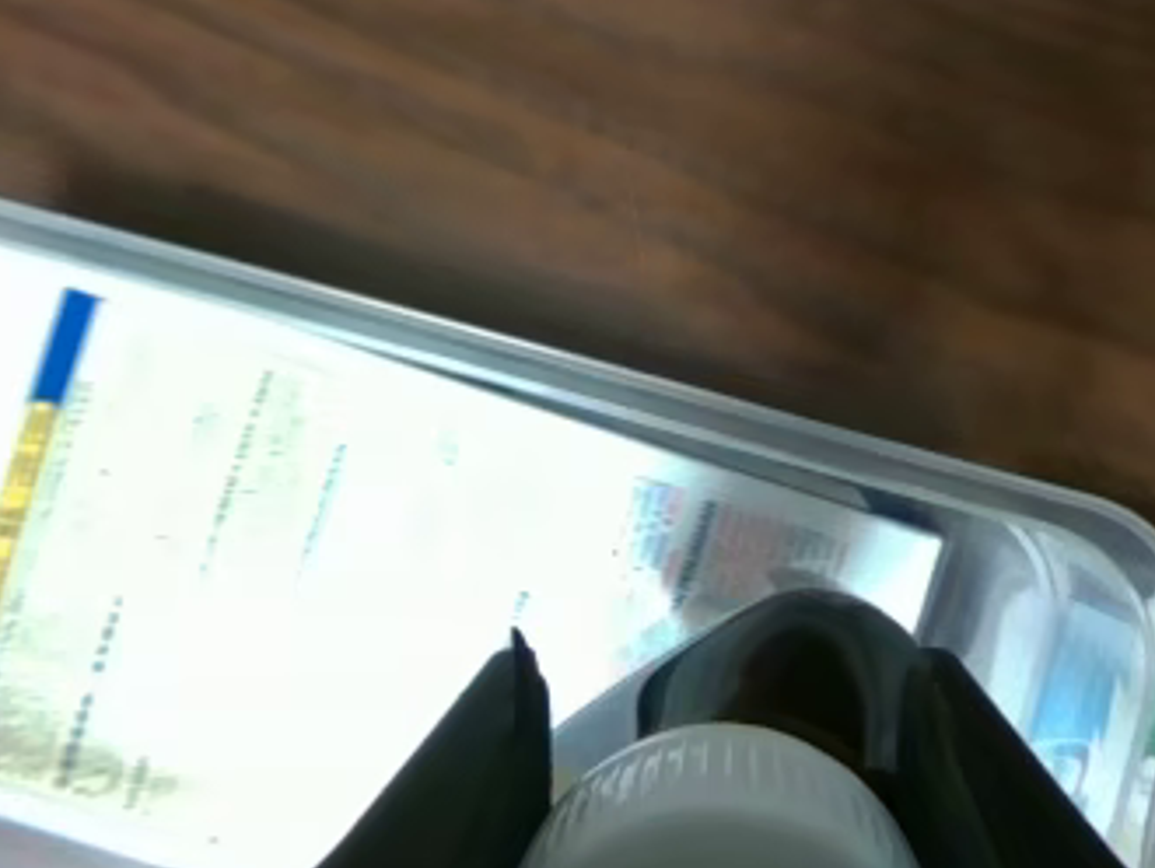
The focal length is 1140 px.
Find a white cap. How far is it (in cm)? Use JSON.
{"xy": [719, 855], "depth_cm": 7.3}
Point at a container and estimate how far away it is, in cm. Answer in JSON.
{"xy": [1062, 600], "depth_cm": 21.6}
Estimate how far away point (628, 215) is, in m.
0.236
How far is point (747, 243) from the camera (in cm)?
23.7
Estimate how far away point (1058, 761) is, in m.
0.216
